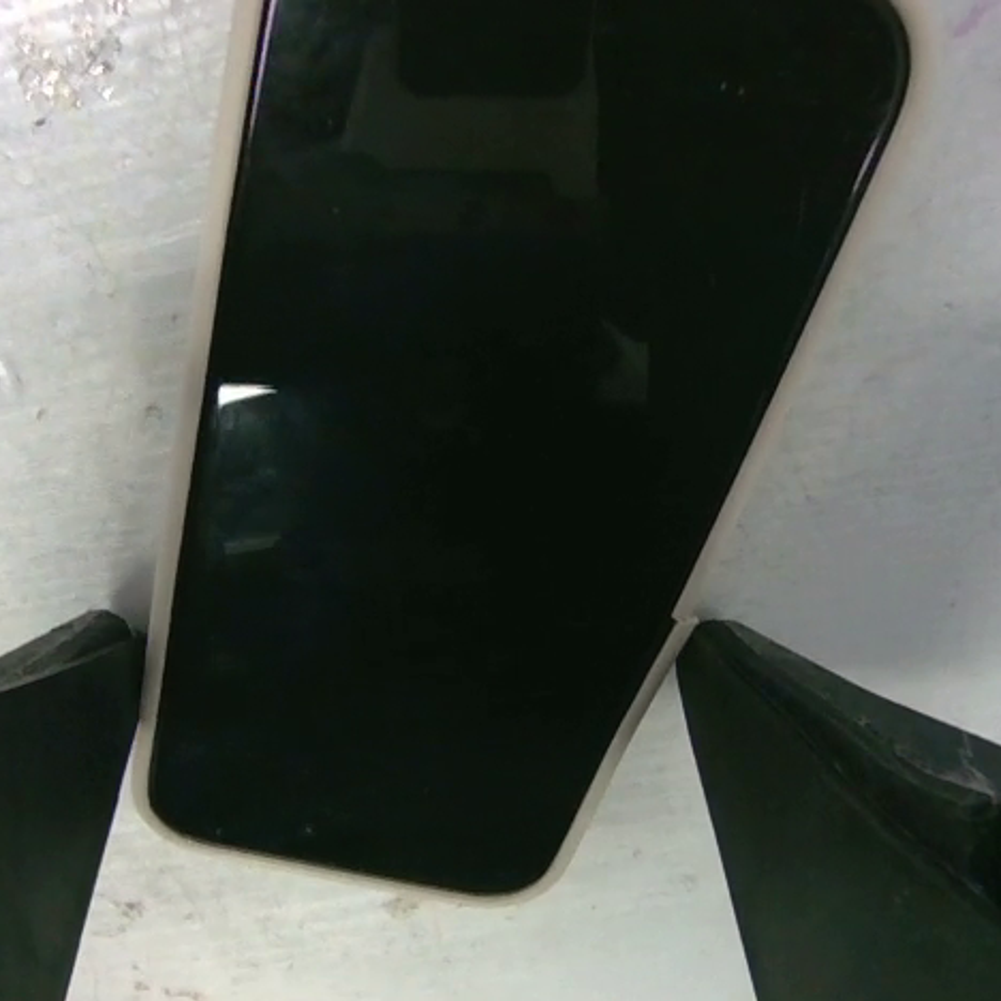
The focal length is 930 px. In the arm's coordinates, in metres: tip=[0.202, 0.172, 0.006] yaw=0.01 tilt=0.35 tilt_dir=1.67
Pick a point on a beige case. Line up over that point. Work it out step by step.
Beige case: pixel (244, 80)
Spot straight below the gripper: (410, 625)
Offset right in the picture ~ -0.018 m
Offset up in the picture ~ 0.080 m
Picture right, in the arm's axes = (cos(yaw), sin(yaw)) = (cos(0.01), sin(0.01)) = (1.000, 0.010)
Picture up, in the arm's axes = (-sin(yaw), cos(yaw)) = (-0.010, 1.000)
Move = offset right * picture right + offset up * picture up = -0.018 * (1.000, 0.010) + 0.080 * (-0.010, 1.000) = (-0.019, 0.080) m
New position = tip + move = (0.202, 0.172) + (-0.019, 0.080) = (0.183, 0.252) m
Length of the move = sqrt((-0.019)**2 + 0.080**2) = 0.082 m
Lined up already (within 0.02 m)? 0.082 >= 0.02, so no
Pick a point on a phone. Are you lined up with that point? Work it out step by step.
Phone: pixel (546, 180)
Spot straight below the gripper: (410, 625)
Offset right in the picture ~ 0.017 m
Offset up in the picture ~ 0.070 m
Picture right, in the arm's axes = (cos(yaw), sin(yaw)) = (cos(0.01), sin(0.01)) = (1.000, 0.010)
Picture up, in the arm's axes = (-sin(yaw), cos(yaw)) = (-0.010, 1.000)
Move = offset right * picture right + offset up * picture up = 0.017 * (1.000, 0.010) + 0.070 * (-0.010, 1.000) = (0.016, 0.070) m
New position = tip + move = (0.202, 0.172) + (0.016, 0.070) = (0.218, 0.242) m
Length of the move = sqrt(0.016**2 + 0.070**2) = 0.072 m
Lined up (within 0.02 m)? 0.072 >= 0.02, so no
